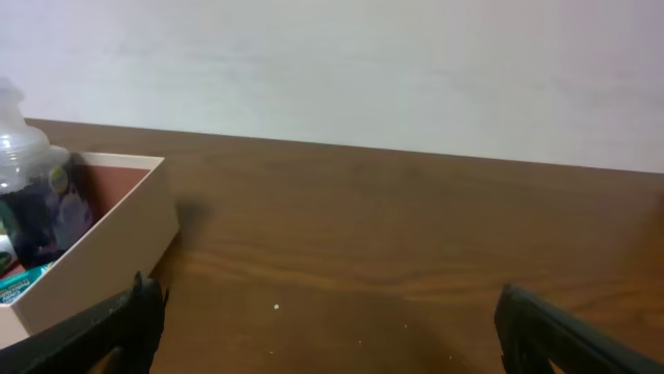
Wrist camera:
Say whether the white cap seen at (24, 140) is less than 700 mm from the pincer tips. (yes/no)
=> yes
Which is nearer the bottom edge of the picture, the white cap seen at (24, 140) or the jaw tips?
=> the jaw tips
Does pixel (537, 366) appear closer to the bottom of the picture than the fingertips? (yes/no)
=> yes
